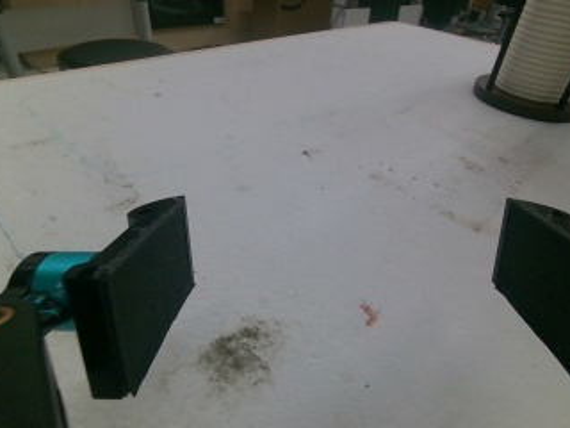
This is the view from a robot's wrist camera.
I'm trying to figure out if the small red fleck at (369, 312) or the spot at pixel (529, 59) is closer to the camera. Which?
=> the small red fleck at (369, 312)
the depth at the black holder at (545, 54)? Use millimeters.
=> approximately 326 mm
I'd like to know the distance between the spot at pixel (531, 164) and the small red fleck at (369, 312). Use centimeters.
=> approximately 20.1 cm
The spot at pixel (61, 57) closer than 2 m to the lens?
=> yes
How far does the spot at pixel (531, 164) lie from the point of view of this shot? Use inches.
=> approximately 10.7 in
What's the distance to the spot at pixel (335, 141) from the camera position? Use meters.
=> approximately 0.284 m
